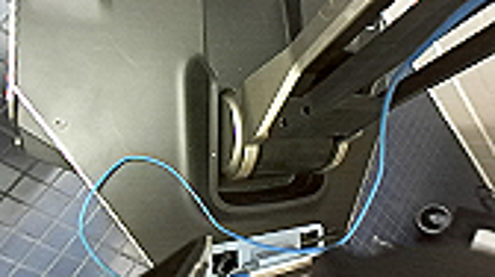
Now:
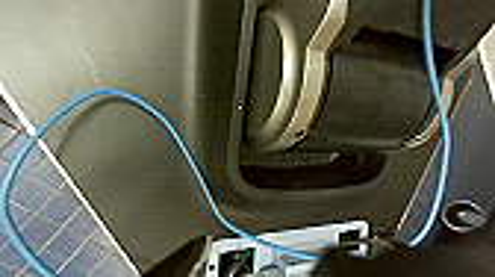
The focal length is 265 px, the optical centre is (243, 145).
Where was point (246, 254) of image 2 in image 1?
[231, 253]
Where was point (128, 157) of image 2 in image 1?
[147, 193]
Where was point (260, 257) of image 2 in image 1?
[242, 256]
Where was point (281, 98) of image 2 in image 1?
[237, 148]
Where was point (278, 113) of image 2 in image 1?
[237, 156]
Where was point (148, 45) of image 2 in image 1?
[155, 122]
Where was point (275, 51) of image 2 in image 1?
[231, 120]
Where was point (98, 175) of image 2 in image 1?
[129, 206]
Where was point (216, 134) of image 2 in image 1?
[202, 172]
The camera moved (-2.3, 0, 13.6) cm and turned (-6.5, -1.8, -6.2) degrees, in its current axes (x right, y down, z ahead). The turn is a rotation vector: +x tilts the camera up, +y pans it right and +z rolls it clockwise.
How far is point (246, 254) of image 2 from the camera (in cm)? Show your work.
Match in image 1: (231, 253)
Lens distortion: small
Without the rotation = (231, 253) rotated by (6.5, 1.8, 6.2) degrees = (230, 218)
Shift in y = 218 - 254 = -36 px
Pixels from centre = 218 - 145 = 73 px
Depth = (focal length · move down - pixels from centre · move ahead) / shift = (265 · 0 - 73 · 13.6) / (-36) = (0 - 992.8) / (-36) = -992.8 / (-36) = 27.6 cm
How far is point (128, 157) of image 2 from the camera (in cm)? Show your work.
Match in image 1: (147, 193)
Lens distortion: small
Without the rotation = (147, 193) rotated by (6.5, 1.8, 6.2) degrees = (154, 152)
Shift in x = 154 - 128 = 26 px
Pixels from centre = 154 - 243 = -89 px
Depth = (focal length · move right - pixels from centre · move ahead) / shift = (265 · (-2.3) - (-89) · 13.6) / 26 = (-609.5 - (-1210.4)) / 26 = 600.9 / 26 = 23.1 cm
